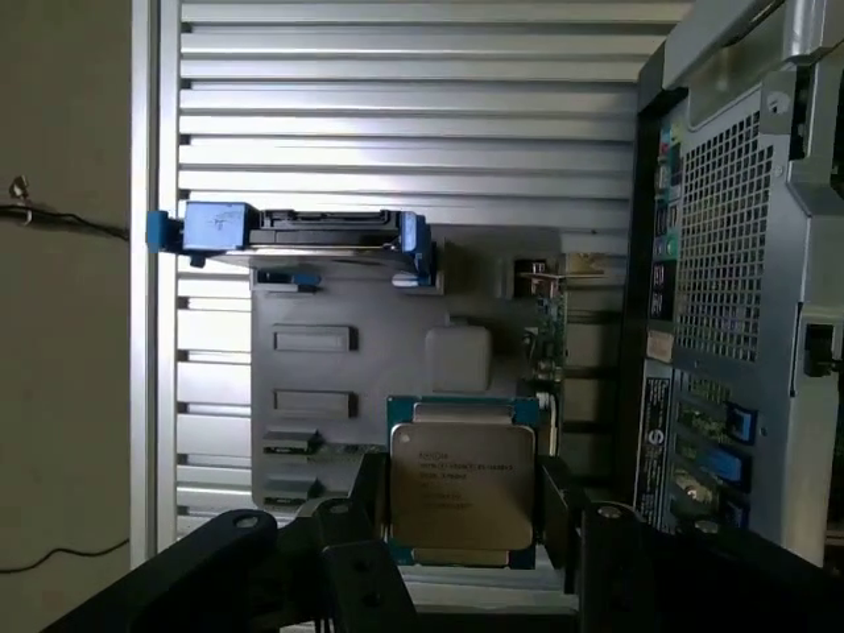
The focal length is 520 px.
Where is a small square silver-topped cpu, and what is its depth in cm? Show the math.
Location: (462, 478)
Endpoints: (462, 423), (462, 549)
Size in pixels = 549 - 423 = 126 px
Actual size ~ 3.3 cm
Depth = focal length * actual size / size in pixels = 520 * 3.3 / 126 = 13.6 cm
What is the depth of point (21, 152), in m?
1.259
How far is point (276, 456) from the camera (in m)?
0.349
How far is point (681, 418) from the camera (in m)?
0.289
